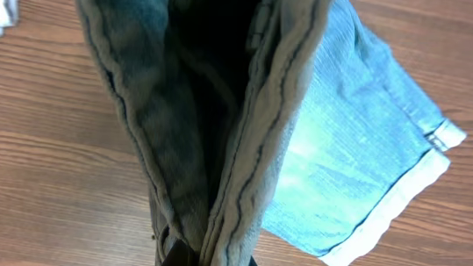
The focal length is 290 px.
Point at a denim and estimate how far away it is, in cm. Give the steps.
Pixel: (373, 133)
Opposite edges: (295, 245), (400, 66)
Span in the image = √((400 − 295)² + (245 − 66)²) = 208 px
Physical span ≈ 24.7 cm
Depth = focal length × physical span / span in the image = 290 × 24.7 / 208 = 34.4 cm
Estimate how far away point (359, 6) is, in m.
0.32
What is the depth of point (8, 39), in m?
0.30
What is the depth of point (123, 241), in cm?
35.9
